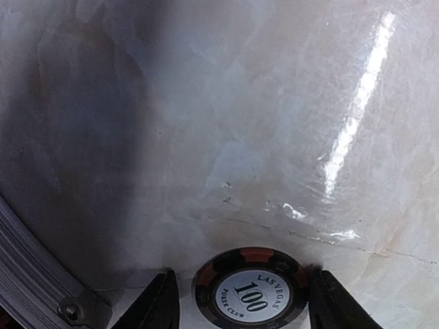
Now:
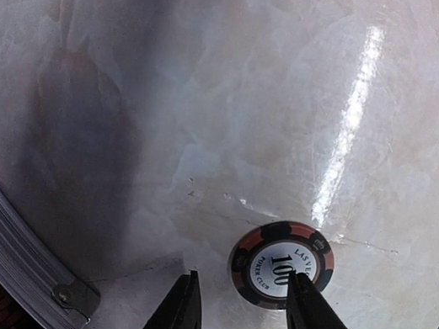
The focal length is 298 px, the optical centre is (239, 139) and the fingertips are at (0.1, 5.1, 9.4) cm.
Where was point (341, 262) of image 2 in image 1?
[381, 274]
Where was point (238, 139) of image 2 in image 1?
[288, 138]
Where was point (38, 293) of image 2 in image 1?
[41, 310]
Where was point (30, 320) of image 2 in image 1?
out of view
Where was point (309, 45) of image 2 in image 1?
[374, 34]
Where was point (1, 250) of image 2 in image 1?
out of view
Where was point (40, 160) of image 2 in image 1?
[42, 154]
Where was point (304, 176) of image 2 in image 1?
[357, 183]
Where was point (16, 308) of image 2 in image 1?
[16, 327]
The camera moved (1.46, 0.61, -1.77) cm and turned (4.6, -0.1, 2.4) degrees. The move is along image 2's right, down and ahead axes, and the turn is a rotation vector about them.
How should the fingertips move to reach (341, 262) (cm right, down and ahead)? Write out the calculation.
In image 1: (381, 274)
Lens distortion: too large to triangulate
Depth by eye ≈ 10.8 cm
Right of the camera ≈ 4.1 cm
Down from the camera ≈ 5.0 cm
From the fingertips = (right, down, depth) - fingertips = (4.1, 5.0, 10.8) - (0.1, 5.1, 9.4) = (4.0, -0.1, 1.4) cm
Is that point where the fingertips would close? maybe
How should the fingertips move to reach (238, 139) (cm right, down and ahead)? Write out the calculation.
In image 1: (288, 138)
Lens distortion: small
Without the rotation = (288, 138) rotated by (-4.6, 0.1, -2.4) degrees = (289, 160)
Shift in x = 289 - 238 = 51 px
Pixels from centre = 289 - 239 = 50 px
Depth = (focal length · move right - pixels from centre · move ahead) / shift = (298 · 1.46 - 50 · (-1.77)) / 51 = (435.08 - (-88.5)) / 51 = 523.58 / 51 = 10.3 cm
Right of the camera = (x - centre x) · depth / focal length = (238 - 239) · 10.3 / 298 = 0.0 cm
Down from the camera = (y - centre y) · depth / focal length = (139 - 139) · 10.3 / 298 = 0.0 cm
From the fingertips = (right, down, depth) - fingertips = (0.0, 0.0, 10.3) - (0.1, 5.1, 9.4) = (-0.1, -5.1, 0.9) cm
Is that point where the fingertips would close? no
